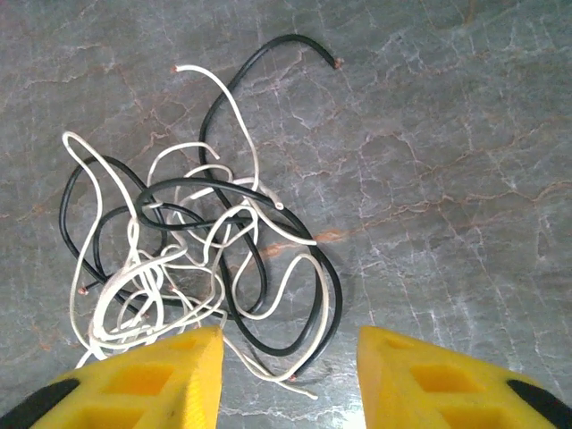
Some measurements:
Prompt: Depth of the surface at 222,100 from the viewer in millimetres? Just the number.
Response: 200

Prompt: Distance of the surface at 137,46 relative to the surface at 32,228 in millimetres? Just the number.
Response: 160

Prompt: I want to know how far the surface at 349,130 is from the camera. [millimetres] Just the number.
Response: 170

Prompt: Not the pixel distance, the real one: how far is the surface at 368,197 from the surface at 45,136 in millimetres? Just the number.
Response: 249

Prompt: Who is nearer to the camera, the surface at 137,46 or the surface at 45,136?
Response: surface at 137,46

Prompt: How far is the surface at 368,197 from where the picture was taken in millimetres? Just the number.
Response: 165

Prompt: how far apart the surface at 349,130 and the surface at 516,110
[millimetres] Just the number.
Response: 70

